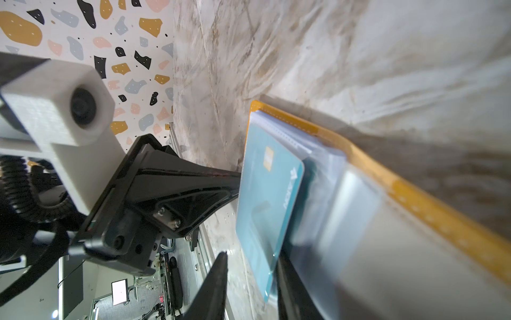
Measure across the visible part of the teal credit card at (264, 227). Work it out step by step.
True size ~ 7.9 cm
Opposite edges: (256, 282), (277, 141)
Apparent size = sqrt((277 - 256)**2 + (282 - 141)**2) = 143 px
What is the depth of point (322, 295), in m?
0.078
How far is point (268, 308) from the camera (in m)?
0.134
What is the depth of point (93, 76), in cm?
9.6
